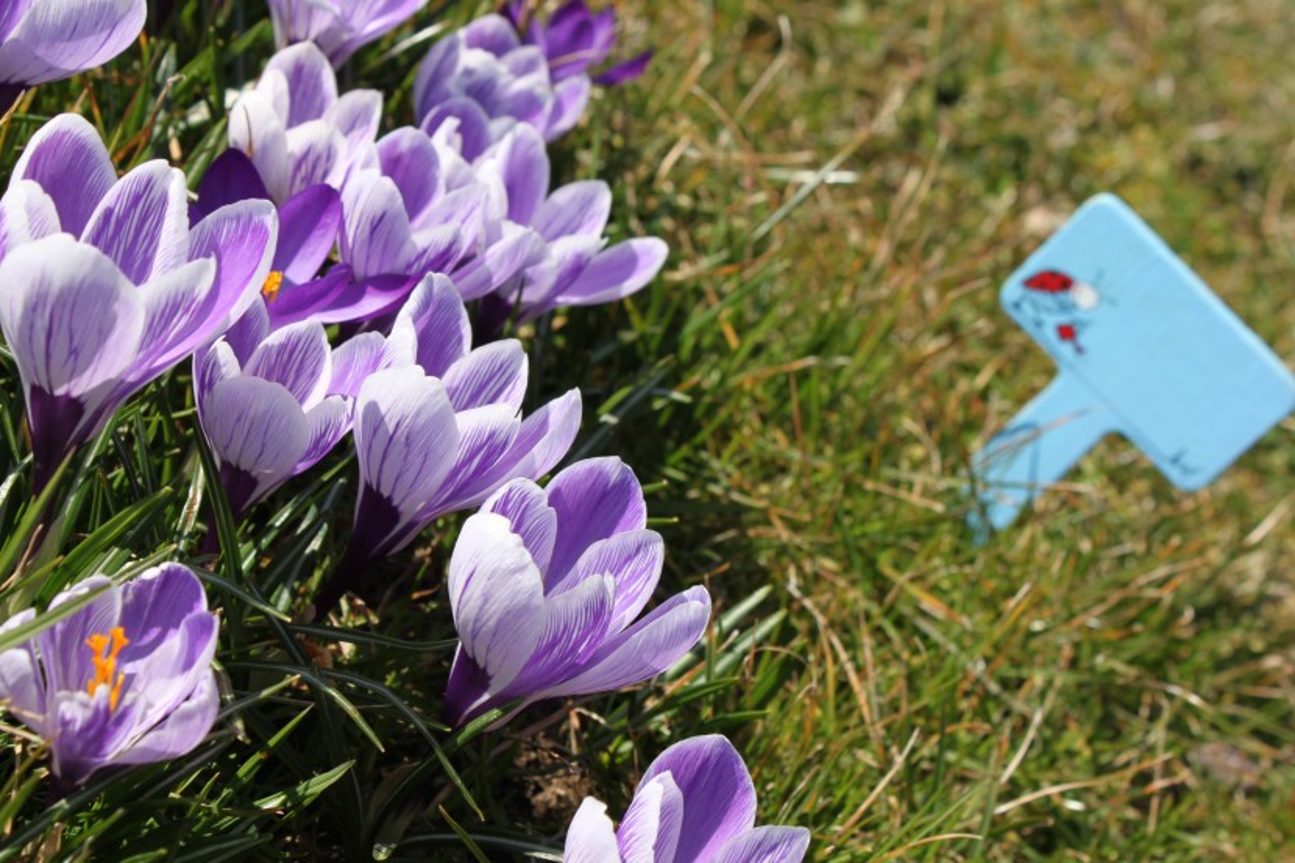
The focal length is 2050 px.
Is the spot at (425, 259) or is the yellow stamen at (108, 664) the farther one from the camera? Tell me briefly.
The spot at (425, 259), I'd say.
Is the spot at (78, 610) or is the spot at (450, 331) the farther one from the camera? Tell me briefly.
The spot at (450, 331), I'd say.
How far away from the viewer does the spot at (69, 150) sit? Use centimetres. Tell me briefly.
Depth: 52.2 cm.
Tell me the distance between the yellow stamen at (108, 664) and the spot at (78, 610). Use centimetres. Answer in a sentence.
I'd say 1.7 cm.
how far is the spot at (425, 259) from the spot at (69, 150) in real life
Use centimetres. Answer in a sentence.
It comes to 12.0 cm.
